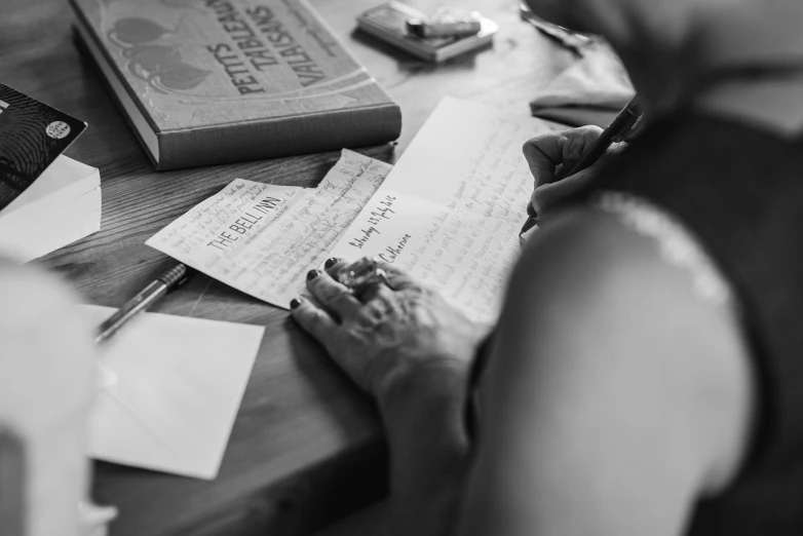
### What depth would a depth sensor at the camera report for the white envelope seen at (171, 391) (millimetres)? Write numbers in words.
Eight hundred five millimetres

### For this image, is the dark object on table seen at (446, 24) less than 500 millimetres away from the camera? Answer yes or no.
No

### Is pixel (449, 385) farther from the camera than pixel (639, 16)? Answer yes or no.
Yes

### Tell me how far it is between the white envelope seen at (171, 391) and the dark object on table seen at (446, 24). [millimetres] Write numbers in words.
Five hundred fifty-five millimetres

